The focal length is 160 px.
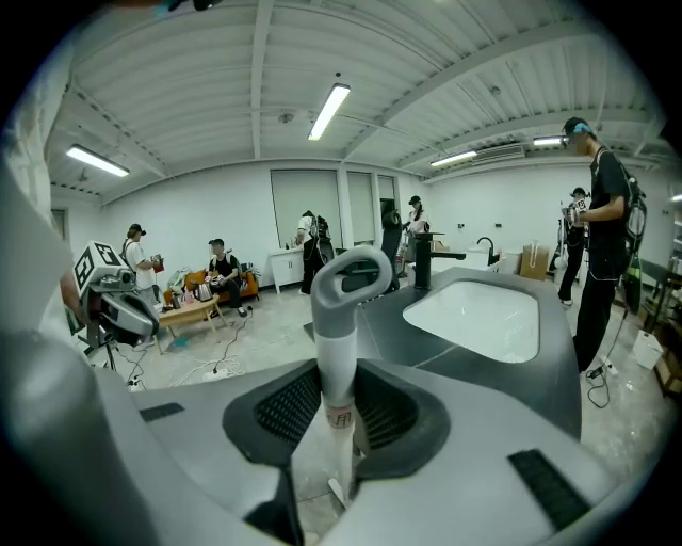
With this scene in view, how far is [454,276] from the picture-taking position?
1.878ft

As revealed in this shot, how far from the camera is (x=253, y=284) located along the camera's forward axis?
8.562 ft

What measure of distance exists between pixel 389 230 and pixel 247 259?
2.815 meters

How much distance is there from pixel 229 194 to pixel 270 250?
1.408 m

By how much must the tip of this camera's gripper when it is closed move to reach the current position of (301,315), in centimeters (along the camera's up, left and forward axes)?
(-41.4, 51.6, 197.5)

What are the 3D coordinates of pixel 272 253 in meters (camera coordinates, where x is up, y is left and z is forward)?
(0.505, 1.282, 2.873)

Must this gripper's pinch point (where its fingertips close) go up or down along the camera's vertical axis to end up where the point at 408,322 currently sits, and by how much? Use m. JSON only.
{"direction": "down", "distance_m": 0.038}

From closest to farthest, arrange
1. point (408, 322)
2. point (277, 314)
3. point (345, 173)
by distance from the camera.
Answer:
1. point (408, 322)
2. point (277, 314)
3. point (345, 173)

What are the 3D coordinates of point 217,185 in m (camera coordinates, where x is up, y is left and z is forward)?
(1.875, 2.411, 2.446)

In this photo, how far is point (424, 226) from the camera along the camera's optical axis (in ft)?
8.659

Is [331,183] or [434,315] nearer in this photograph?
[434,315]

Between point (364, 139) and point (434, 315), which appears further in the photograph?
point (364, 139)

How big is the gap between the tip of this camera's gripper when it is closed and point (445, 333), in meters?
0.271

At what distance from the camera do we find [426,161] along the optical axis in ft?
10.643

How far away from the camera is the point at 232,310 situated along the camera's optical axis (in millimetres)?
2336

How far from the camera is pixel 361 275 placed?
5.385 feet

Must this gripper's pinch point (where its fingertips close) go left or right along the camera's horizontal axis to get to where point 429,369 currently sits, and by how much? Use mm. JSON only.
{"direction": "right", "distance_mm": 135}

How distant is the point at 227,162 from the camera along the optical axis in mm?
2267

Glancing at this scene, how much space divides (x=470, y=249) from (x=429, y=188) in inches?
88.23

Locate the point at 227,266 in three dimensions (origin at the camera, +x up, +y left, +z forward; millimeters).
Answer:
(226, 1816, 2278)

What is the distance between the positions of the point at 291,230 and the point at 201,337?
2.590 m

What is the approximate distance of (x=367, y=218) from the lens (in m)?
3.966

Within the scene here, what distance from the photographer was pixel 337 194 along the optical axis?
11.683 ft

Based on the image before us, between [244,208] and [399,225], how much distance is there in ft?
9.796

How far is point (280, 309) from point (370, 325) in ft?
7.193

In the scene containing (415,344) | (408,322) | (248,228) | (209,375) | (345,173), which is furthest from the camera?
(345,173)

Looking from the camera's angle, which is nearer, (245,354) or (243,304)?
(245,354)
